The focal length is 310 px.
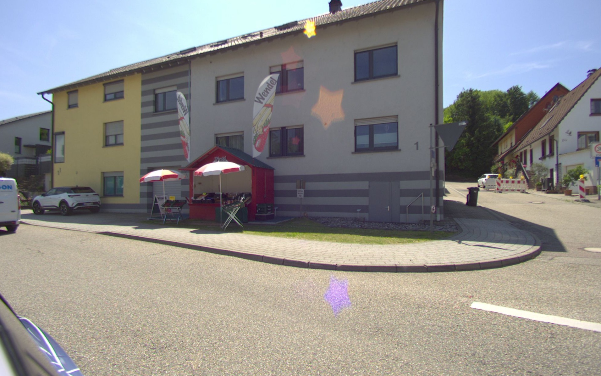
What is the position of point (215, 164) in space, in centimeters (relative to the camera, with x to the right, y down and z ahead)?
(-352, -95, 1289)

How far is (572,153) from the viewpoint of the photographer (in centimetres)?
2304

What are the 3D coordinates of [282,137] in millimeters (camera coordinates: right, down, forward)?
(-825, -2214, 14013)

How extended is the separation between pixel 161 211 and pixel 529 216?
15159 millimetres

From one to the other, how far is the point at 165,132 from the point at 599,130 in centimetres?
3078

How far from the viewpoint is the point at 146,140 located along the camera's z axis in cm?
1715

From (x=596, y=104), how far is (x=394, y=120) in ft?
76.3

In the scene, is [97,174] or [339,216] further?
[97,174]

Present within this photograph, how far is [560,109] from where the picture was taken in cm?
2931

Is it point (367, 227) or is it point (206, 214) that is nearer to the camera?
point (367, 227)

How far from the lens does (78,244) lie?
864cm

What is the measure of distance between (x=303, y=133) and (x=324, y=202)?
445 centimetres

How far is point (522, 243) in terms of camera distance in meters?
7.08

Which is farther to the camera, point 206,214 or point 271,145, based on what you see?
point 271,145

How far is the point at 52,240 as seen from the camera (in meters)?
9.48

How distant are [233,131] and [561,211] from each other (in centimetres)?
1510

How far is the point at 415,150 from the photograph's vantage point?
38.2 feet

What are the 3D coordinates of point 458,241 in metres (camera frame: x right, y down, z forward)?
(3.71, 1.22, 7.41)

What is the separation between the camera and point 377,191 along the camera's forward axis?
1209cm

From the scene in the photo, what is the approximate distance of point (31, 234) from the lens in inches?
437

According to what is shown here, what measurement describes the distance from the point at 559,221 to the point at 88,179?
23.6m

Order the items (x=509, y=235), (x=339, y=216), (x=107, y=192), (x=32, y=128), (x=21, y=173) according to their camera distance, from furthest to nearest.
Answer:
1. (x=32, y=128)
2. (x=21, y=173)
3. (x=107, y=192)
4. (x=339, y=216)
5. (x=509, y=235)

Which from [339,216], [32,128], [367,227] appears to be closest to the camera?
[367,227]
